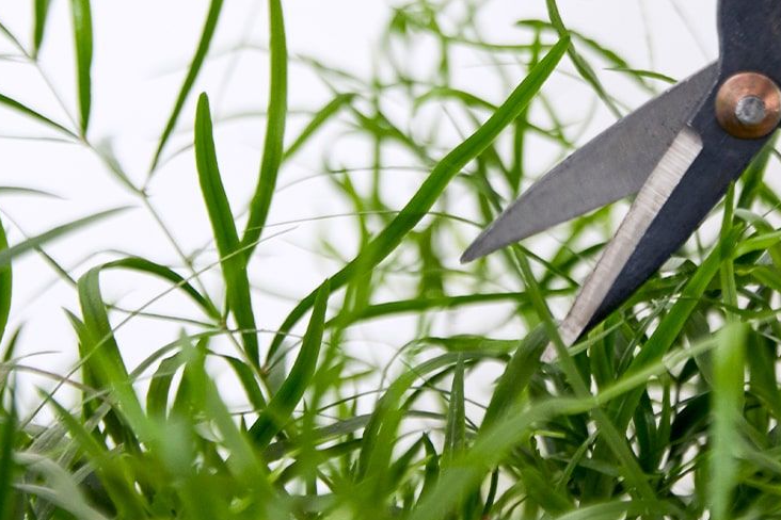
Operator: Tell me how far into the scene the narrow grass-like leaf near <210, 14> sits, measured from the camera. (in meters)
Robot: It's about 0.356 meters away.
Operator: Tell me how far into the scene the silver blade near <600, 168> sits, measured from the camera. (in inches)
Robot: Maybe 14.3 inches.
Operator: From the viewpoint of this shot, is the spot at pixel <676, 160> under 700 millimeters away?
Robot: Yep.
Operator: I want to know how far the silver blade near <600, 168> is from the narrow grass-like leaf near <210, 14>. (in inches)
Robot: Roughly 2.9 inches.
